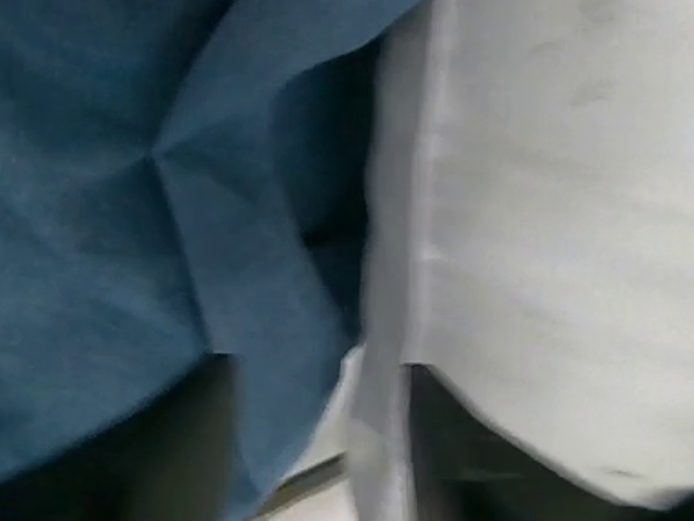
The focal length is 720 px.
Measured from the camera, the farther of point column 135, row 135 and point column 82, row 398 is point column 82, row 398.
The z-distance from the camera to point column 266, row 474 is 10.3 in.
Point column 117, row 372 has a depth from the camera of 10.3 in.
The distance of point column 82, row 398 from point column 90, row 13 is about 5.5 in.
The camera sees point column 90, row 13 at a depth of 7.2 in.
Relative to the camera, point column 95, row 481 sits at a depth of 3.2 in.
